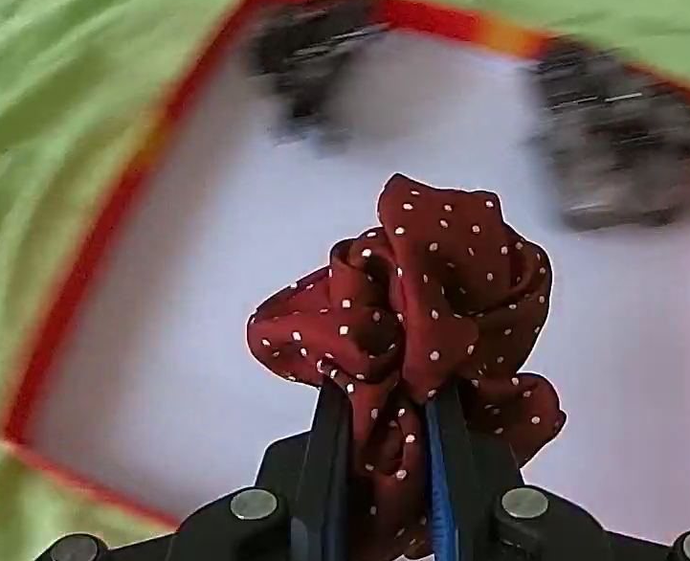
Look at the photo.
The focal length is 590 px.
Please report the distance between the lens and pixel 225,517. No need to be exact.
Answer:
81 mm
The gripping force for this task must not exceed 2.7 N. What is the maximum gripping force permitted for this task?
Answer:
The maximum permitted gripping force is 2.7 N.
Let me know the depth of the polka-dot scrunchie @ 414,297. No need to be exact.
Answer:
115 mm
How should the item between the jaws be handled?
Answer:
It should be held gently but securely, as it is soft and may deform or slip.
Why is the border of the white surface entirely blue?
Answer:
It is mainly red, not blue.
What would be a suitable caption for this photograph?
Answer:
Gripper holding dotted fabric
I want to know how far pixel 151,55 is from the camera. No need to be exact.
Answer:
293 mm
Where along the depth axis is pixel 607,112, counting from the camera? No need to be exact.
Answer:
225 mm
